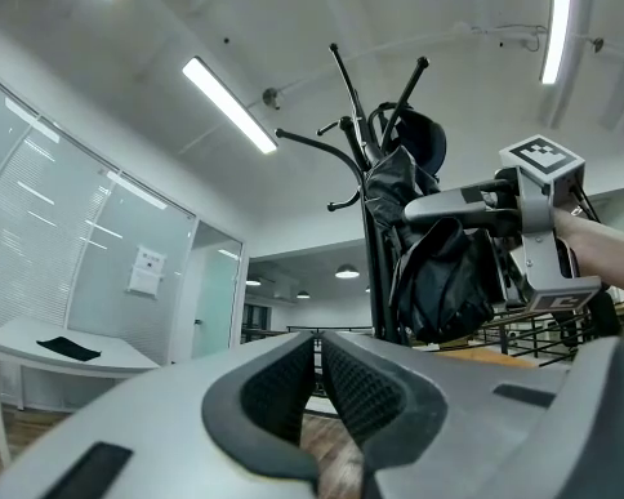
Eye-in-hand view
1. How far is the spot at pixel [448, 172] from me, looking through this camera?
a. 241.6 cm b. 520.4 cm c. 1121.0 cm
a.
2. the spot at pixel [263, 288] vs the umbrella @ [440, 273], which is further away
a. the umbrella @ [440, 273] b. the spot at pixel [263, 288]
b.
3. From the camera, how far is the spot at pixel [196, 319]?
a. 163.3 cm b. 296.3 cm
b.
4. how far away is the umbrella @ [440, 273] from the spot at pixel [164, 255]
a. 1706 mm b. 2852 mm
b.
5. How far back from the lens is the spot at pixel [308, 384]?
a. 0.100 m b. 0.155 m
a.
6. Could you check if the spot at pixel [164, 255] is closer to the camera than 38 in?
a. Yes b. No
b.
